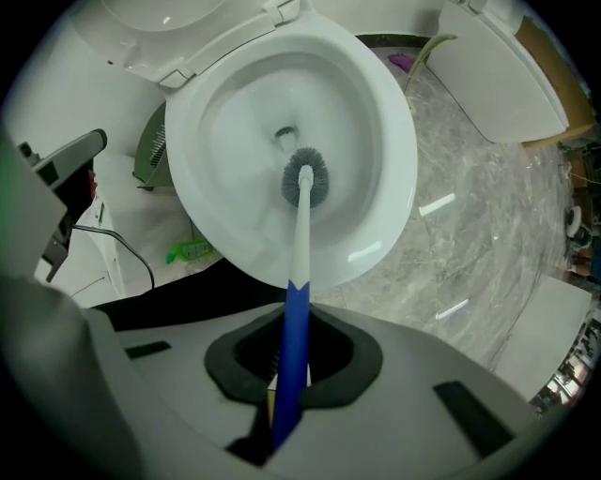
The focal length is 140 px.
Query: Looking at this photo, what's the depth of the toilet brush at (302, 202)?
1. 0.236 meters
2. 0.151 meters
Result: 2
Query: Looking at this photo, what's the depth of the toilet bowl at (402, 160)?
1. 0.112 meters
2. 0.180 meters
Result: 1
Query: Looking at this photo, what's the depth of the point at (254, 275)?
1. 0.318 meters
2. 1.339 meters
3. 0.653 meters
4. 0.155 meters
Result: 4
